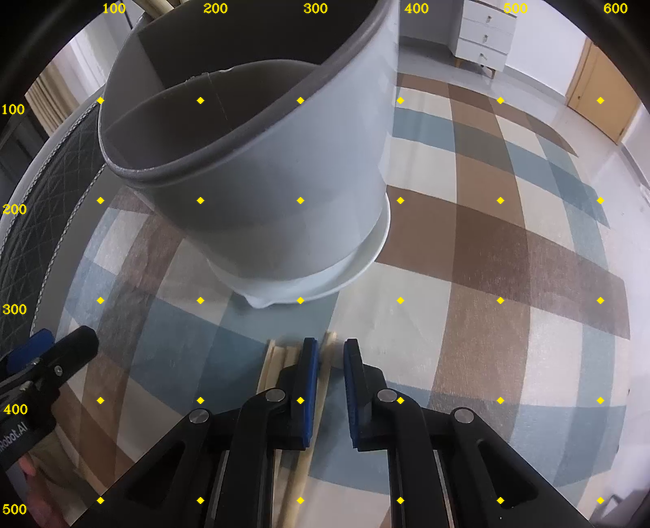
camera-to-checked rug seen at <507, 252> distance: 0.143 m
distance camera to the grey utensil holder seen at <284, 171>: 0.053 m
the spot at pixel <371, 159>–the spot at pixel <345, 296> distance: 0.083 m
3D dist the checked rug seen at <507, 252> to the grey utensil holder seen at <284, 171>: 0.162 m
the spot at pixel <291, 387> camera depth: 0.084 m
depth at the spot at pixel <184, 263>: 0.157 m
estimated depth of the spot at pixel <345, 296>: 0.140 m
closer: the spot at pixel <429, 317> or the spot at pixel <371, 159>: the spot at pixel <371, 159>
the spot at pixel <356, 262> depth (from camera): 0.131 m
